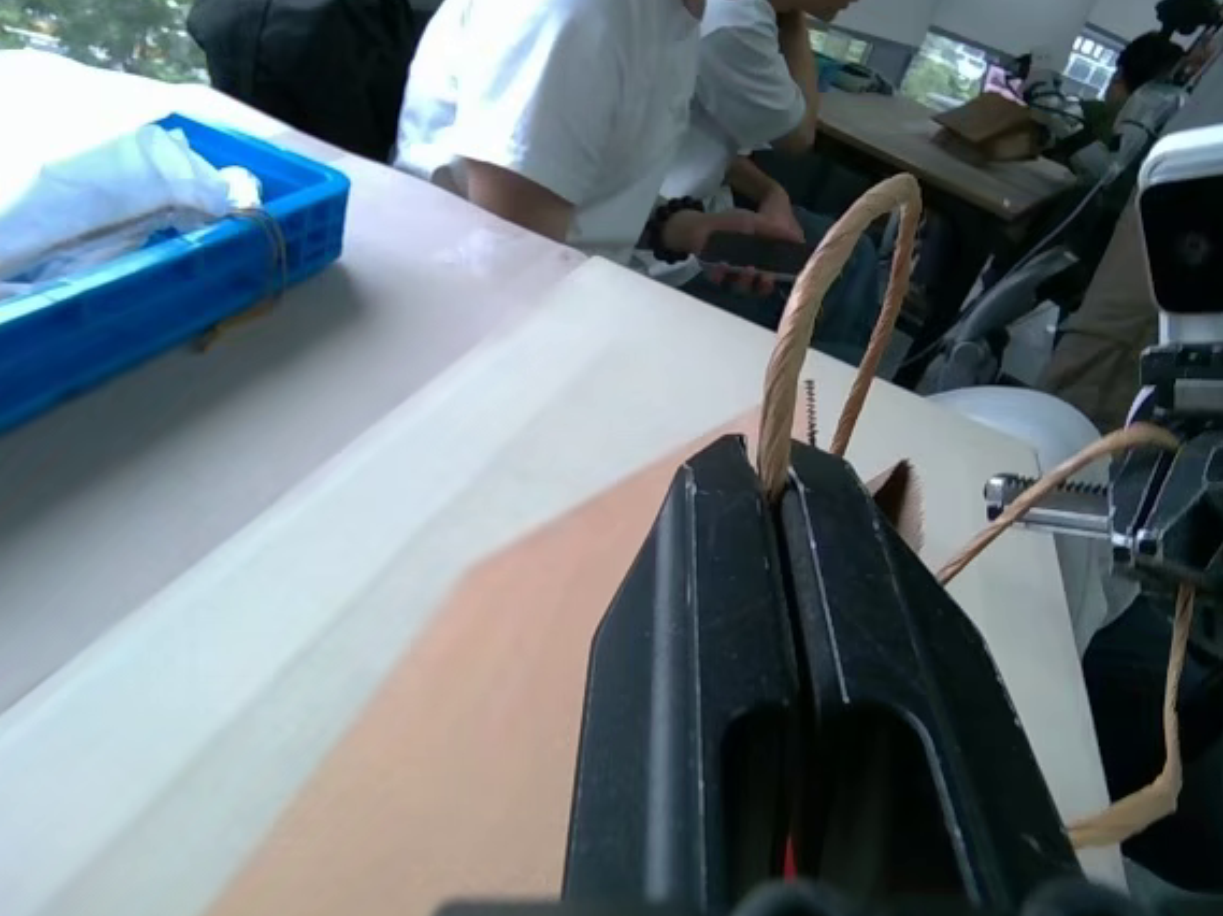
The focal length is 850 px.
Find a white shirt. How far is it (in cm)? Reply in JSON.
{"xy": [568, 63], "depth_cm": 75.8}
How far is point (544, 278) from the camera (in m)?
0.639
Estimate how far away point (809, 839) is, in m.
0.065
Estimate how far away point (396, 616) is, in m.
0.332
